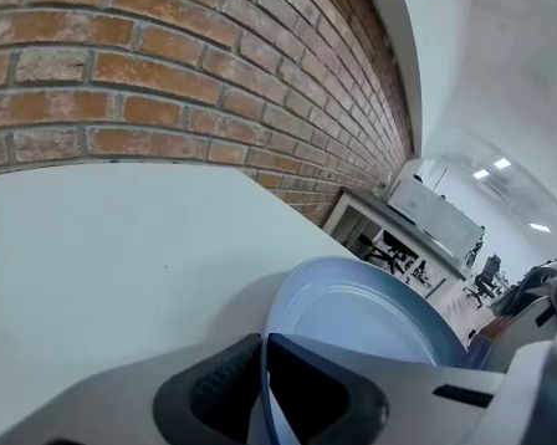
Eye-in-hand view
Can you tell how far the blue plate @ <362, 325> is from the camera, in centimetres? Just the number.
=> 17.3
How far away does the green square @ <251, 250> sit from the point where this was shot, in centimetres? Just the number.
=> No green square in view
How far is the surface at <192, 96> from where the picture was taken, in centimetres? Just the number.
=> 30.3
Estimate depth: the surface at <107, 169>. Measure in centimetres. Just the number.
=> 23.6
